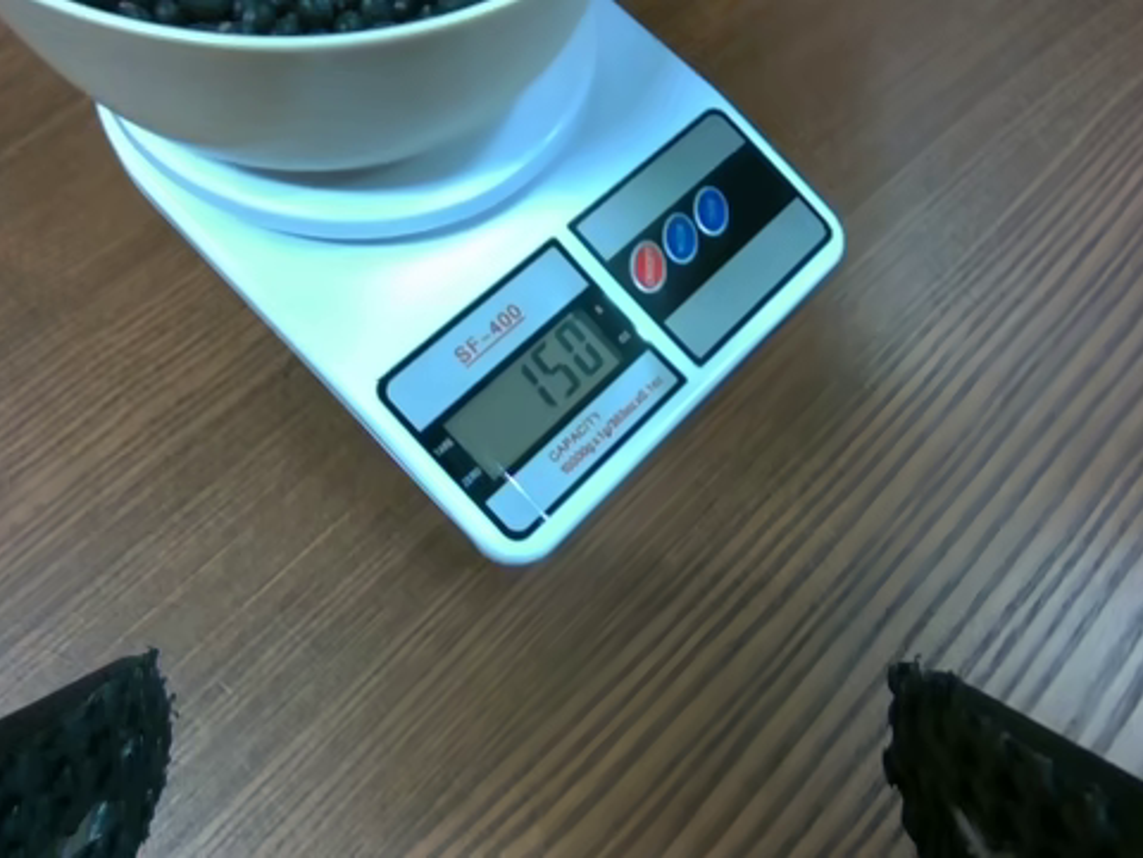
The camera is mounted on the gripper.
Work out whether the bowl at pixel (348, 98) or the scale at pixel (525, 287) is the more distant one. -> scale
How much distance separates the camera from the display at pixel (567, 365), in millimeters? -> 212
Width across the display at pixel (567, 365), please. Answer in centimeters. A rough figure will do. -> 2
